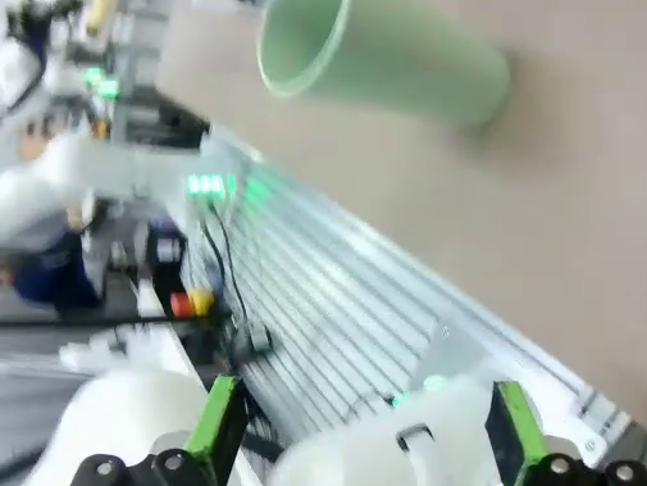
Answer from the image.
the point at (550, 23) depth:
272 millimeters
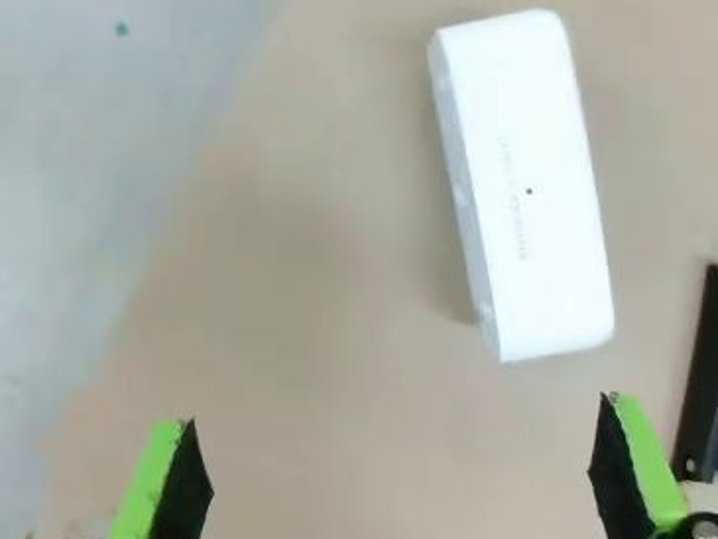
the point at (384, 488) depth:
352 millimeters
